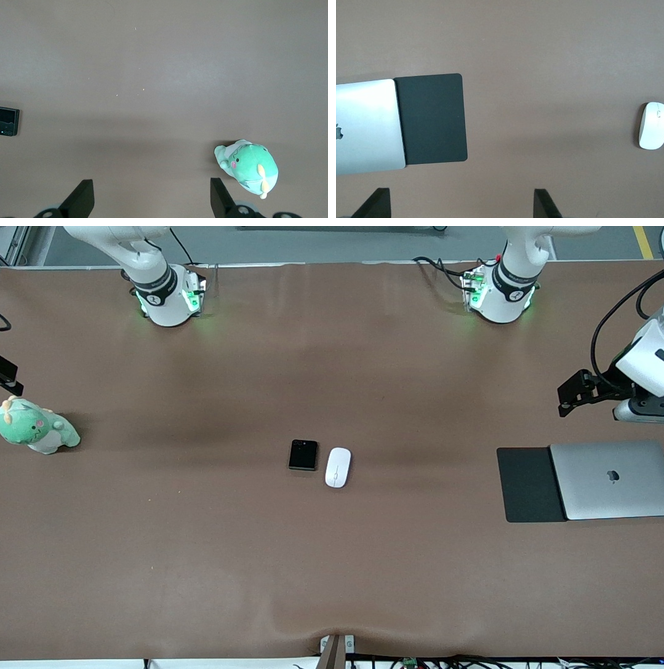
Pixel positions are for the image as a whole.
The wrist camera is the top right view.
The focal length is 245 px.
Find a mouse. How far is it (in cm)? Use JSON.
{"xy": [656, 126], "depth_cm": 55.7}
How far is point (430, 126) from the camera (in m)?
0.574
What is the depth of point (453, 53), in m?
0.562
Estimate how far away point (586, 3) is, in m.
0.554
